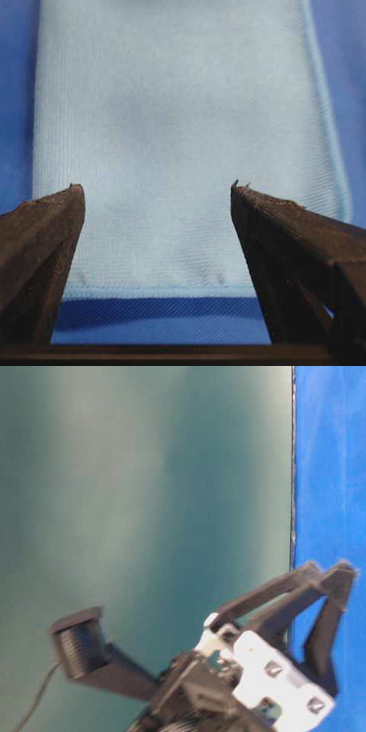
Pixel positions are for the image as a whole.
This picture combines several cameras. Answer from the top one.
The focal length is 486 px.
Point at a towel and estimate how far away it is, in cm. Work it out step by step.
Position in the image: (183, 138)
Endpoints: (34, 148), (328, 148)
Size in pixels = 328 - 34 = 294 px
Physical size: about 14.7 cm
Distance = focal length * physical size / size in pixels = 486 * 14.7 / 294 = 24.3 cm
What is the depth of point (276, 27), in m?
0.261
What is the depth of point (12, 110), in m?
0.260
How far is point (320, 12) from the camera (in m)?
0.269
